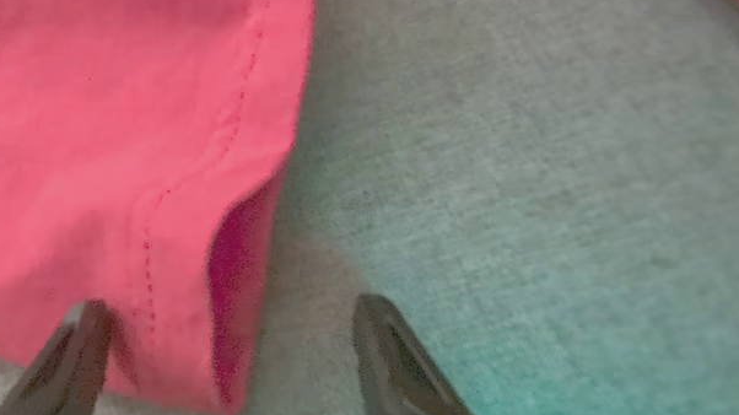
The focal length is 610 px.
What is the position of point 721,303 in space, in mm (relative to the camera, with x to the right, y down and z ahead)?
(50, 15, 100)

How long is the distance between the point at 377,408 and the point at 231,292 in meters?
0.032

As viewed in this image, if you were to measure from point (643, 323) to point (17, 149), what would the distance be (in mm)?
121

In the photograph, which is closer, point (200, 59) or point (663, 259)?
point (663, 259)

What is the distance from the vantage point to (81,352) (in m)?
0.085

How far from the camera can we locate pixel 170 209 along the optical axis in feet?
0.323

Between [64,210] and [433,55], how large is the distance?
0.079m

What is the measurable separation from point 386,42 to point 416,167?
32 millimetres

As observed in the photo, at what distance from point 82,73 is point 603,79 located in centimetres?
10.4

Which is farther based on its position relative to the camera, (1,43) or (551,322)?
(1,43)

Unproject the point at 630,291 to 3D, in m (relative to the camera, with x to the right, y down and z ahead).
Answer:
(0.039, 0.013, 0.103)

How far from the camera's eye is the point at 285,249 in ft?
0.368

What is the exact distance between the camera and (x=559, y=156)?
0.116 metres

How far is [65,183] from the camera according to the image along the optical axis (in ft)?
0.369

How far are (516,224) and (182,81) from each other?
7.0 centimetres

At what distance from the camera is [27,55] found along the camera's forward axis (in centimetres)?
13.0

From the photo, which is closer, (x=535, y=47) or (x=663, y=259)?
(x=663, y=259)

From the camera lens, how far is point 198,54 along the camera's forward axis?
12.5 centimetres

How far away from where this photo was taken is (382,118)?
12.5 cm

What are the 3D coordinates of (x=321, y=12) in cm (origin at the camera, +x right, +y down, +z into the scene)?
(-1.1, -4.4, 14.2)

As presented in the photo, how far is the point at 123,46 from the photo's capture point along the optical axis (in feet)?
0.421
